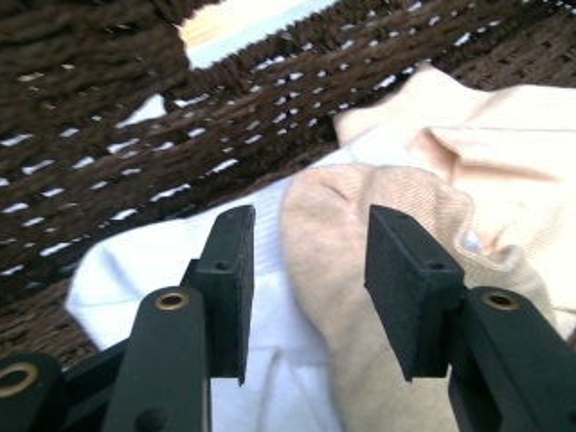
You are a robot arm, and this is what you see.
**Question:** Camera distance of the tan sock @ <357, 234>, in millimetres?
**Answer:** 145 millimetres.

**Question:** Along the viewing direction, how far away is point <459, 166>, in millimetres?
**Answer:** 160 millimetres.

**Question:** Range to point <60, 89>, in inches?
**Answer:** 4.5 inches.

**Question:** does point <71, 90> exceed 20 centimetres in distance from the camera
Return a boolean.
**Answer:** False

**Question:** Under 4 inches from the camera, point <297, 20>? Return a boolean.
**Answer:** False

